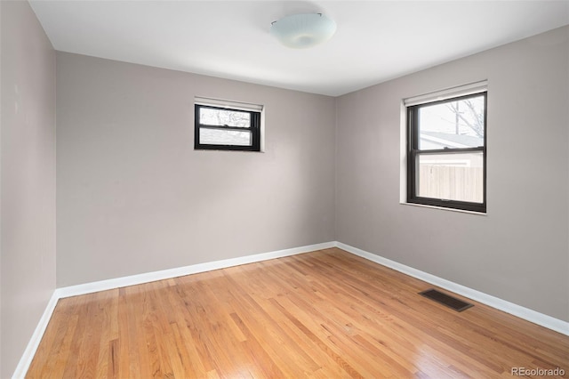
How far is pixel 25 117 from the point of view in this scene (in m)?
2.03

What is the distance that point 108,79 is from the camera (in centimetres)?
315

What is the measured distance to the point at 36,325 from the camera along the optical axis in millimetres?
2219

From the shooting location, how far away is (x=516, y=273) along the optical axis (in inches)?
105

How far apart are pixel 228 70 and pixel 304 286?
2.68 metres

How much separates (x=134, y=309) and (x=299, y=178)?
2.72 m

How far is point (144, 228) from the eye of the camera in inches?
133

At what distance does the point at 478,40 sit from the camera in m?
2.65

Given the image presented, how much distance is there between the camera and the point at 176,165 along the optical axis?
354 centimetres

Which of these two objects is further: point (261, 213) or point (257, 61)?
point (261, 213)

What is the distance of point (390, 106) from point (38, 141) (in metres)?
3.77

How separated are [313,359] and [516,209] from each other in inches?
88.4

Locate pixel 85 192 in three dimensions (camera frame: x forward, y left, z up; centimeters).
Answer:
(309, 209, -3)

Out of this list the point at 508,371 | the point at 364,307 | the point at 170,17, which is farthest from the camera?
the point at 364,307

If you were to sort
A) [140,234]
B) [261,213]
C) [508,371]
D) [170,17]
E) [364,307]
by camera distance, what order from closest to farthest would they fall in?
[508,371]
[170,17]
[364,307]
[140,234]
[261,213]

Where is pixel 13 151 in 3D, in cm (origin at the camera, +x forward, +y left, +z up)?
(181, 167, 23)

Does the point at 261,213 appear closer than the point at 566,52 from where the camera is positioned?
No

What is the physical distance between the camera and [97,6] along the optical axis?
217 centimetres

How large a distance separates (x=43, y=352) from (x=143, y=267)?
1324mm

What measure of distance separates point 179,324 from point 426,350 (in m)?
1.96

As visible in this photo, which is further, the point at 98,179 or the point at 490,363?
the point at 98,179

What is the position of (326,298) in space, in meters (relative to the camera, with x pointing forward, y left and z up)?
(3.01, -0.43, -1.12)

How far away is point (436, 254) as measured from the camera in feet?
11.0
